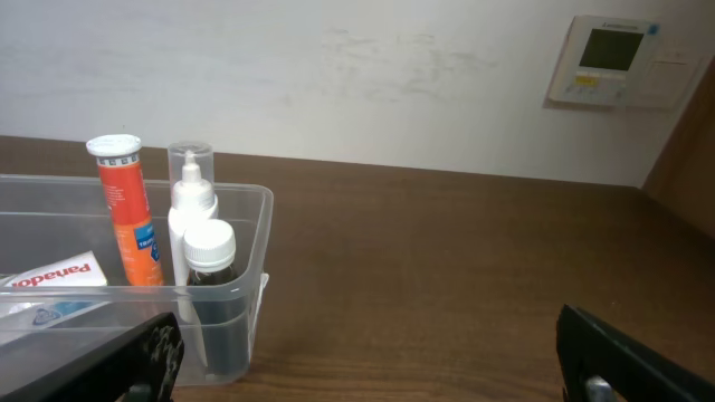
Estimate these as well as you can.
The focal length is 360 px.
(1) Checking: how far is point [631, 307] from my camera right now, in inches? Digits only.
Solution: 14.4
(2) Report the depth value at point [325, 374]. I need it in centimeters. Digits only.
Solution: 26.7
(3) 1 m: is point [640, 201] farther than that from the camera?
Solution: no
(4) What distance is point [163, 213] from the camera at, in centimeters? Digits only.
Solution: 30.6
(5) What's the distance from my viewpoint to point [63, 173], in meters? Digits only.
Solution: 0.495
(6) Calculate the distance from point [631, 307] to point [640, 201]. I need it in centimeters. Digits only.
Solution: 32.7
